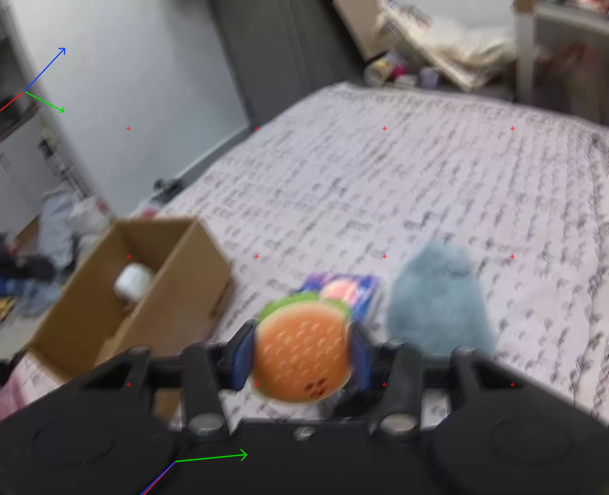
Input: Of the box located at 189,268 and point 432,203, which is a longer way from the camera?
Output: Point 432,203
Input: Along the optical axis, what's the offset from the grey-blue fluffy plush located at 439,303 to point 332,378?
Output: -0.069 m
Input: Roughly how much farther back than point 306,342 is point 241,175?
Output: 0.414 m
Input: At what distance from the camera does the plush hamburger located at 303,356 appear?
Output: 0.118 m
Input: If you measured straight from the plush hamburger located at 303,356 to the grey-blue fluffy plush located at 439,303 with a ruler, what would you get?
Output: 0.108 m
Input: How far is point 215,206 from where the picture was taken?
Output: 0.496 m
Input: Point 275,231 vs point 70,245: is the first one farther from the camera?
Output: No
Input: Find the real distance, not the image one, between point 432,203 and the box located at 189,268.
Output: 0.275 m
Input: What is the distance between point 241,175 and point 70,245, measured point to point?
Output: 1.225 m
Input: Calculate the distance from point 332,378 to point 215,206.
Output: 0.422 m
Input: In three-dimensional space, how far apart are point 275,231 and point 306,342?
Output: 0.296 m
